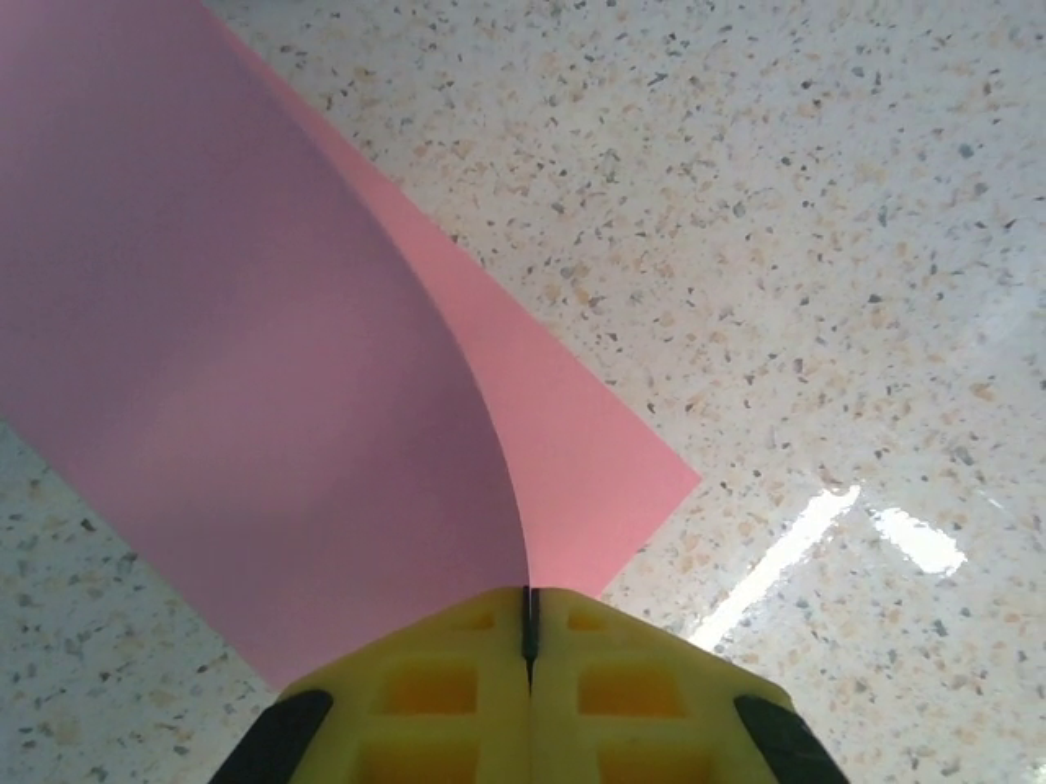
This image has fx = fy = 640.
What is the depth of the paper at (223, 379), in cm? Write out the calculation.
True size ~ 9.8 cm
Edge pixels: (99, 510), (400, 195)
Size in pixels = sqrt((400 - 99)**2 + (510 - 195)**2) = 436 px
Distance from the camera = focal length * true size / size in pixels = 640 * 9.8 / 436 = 14.4 cm
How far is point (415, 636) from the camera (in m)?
0.075
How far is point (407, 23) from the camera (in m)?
0.154
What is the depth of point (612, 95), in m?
0.156
